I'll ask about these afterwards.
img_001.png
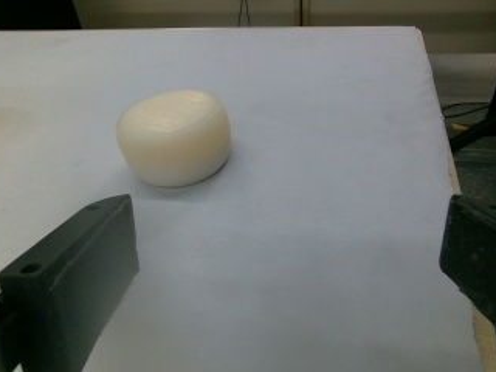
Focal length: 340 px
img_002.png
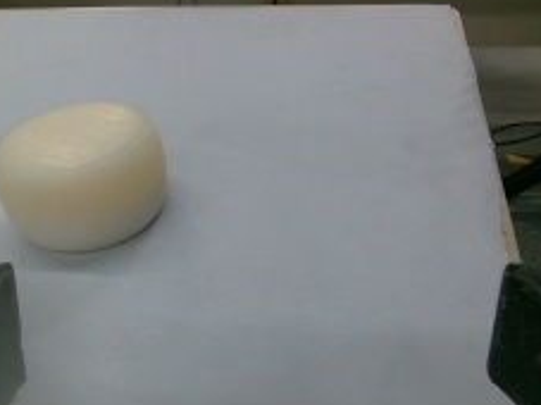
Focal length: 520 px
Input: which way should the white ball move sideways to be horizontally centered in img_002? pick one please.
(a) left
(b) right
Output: b
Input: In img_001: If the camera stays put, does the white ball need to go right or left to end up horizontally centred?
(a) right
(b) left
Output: a
